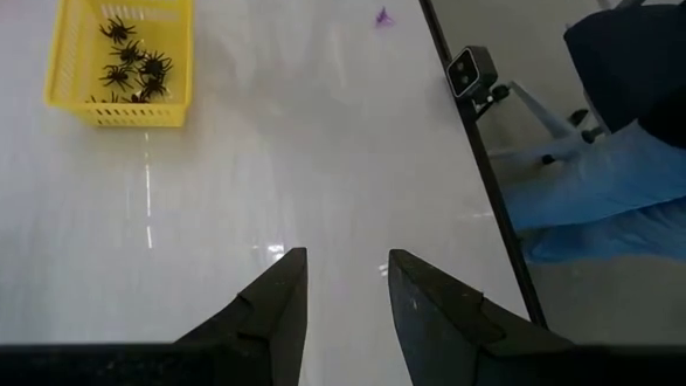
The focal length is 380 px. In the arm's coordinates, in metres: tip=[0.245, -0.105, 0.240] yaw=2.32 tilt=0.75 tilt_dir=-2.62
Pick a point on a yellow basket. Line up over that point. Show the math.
Yellow basket: at (152, 7)
Spot straight below the gripper: (270, 322)
Offset right in the picture ≈ -0.138 m
Offset up in the picture ≈ 0.303 m
Picture right, in the arm's axes = (cos(yaw), sin(yaw)) = (cos(2.32), sin(2.32)) = (-0.681, 0.732)
Picture up, in the arm's axes = (-sin(yaw), cos(yaw)) = (-0.732, -0.681)
Move = offset right × picture right + offset up × picture up = -0.138 × (-0.681, 0.732) + 0.303 × (-0.732, -0.681) = (-0.128, -0.307) m
Goal = tip + move = (0.245, -0.105) + (-0.128, -0.307) = (0.117, -0.412) m
Distance to move = √((-0.128)² + (-0.307)²) = 0.333 m
Lined up before the move (within 0.02 m)? 0.333 ≥ 0.02, so no
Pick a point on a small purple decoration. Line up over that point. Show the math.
Small purple decoration: at (386, 21)
Spot straight below the gripper: (270, 322)
Offset right in the picture ≈ 0.128 m
Offset up in the picture ≈ 0.361 m
Picture right, in the arm's axes = (cos(yaw), sin(yaw)) = (cos(2.32), sin(2.32)) = (-0.681, 0.732)
Picture up, in the arm's axes = (-sin(yaw), cos(yaw)) = (-0.732, -0.681)
Move = offset right × picture right + offset up × picture up = 0.128 × (-0.681, 0.732) + 0.361 × (-0.732, -0.681) = (-0.351, -0.152) m
Goal = tip + move = (0.245, -0.105) + (-0.351, -0.152) = (-0.106, -0.257) m
Distance to move = √((-0.351)² + (-0.152)²) = 0.382 m
Lined up before the move (within 0.02 m)? 0.382 ≥ 0.02, so no
